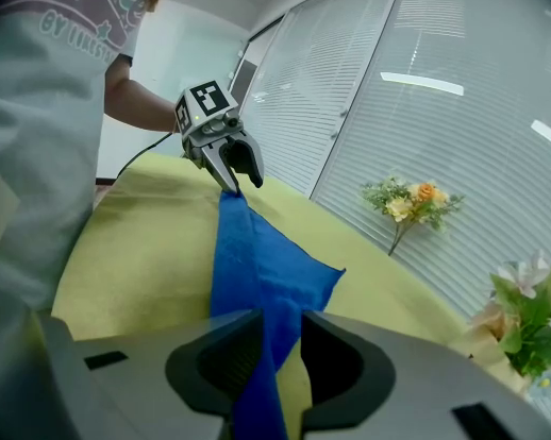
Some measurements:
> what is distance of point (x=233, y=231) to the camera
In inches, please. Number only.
7.6
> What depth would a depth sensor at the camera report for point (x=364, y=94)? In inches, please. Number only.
18.6
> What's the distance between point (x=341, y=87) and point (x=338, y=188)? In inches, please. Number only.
17.8
